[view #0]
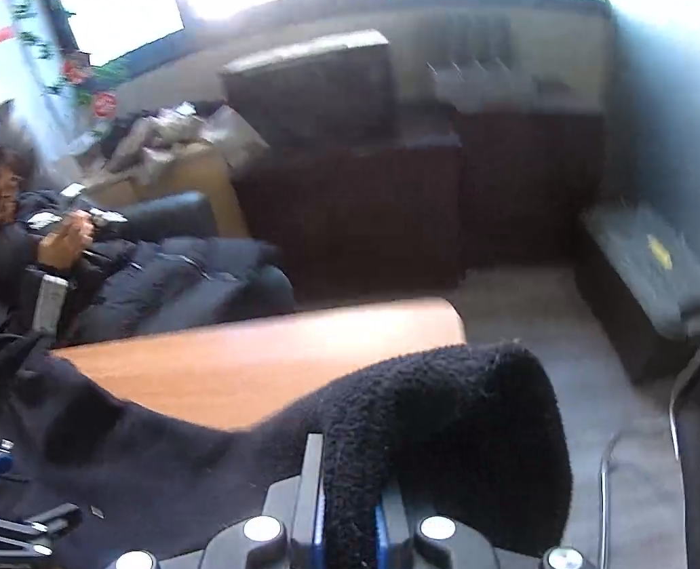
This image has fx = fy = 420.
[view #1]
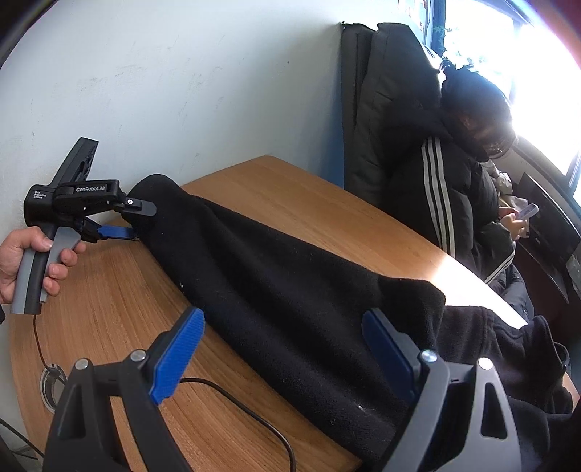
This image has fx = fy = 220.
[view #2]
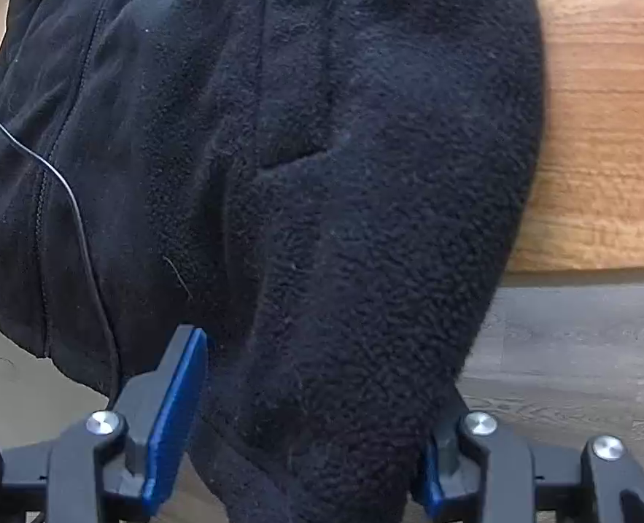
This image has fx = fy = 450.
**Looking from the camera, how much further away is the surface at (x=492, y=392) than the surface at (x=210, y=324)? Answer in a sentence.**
From the viewpoint, the surface at (x=492, y=392) is farther than the surface at (x=210, y=324) by approximately 66 cm.

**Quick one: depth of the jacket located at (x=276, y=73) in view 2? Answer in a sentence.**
In camera coordinates, the jacket located at (x=276, y=73) in view 2 has a depth of 14 cm.

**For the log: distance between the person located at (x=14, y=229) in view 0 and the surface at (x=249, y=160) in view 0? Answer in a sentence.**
The distance of the person located at (x=14, y=229) in view 0 from the surface at (x=249, y=160) in view 0 is about 71 cm.

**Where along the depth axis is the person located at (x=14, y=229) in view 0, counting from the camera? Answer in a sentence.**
In camera coordinates, the person located at (x=14, y=229) in view 0 has a depth of 73 cm.

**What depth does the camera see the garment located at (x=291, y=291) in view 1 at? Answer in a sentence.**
The camera depth at the garment located at (x=291, y=291) in view 1 is 22 cm.

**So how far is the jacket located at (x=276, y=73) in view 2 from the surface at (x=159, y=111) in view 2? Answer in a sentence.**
The straight-line distance between the jacket located at (x=276, y=73) in view 2 and the surface at (x=159, y=111) in view 2 is 6 cm.

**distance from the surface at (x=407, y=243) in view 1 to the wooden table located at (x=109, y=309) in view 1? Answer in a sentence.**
The Euclidean distance from the surface at (x=407, y=243) in view 1 to the wooden table located at (x=109, y=309) in view 1 measures 43 cm.

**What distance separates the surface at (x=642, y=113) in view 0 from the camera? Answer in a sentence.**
The image puts the surface at (x=642, y=113) in view 0 at a depth of 112 cm.

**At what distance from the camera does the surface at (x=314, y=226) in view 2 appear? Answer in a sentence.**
The camera is separated from the surface at (x=314, y=226) in view 2 by 12 cm.

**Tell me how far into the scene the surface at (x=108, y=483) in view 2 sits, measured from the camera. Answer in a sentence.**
The distance between the camera and the surface at (x=108, y=483) in view 2 comes out to 7 cm.

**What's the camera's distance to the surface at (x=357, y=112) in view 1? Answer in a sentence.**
The camera sees the surface at (x=357, y=112) in view 1 at a depth of 47 cm.

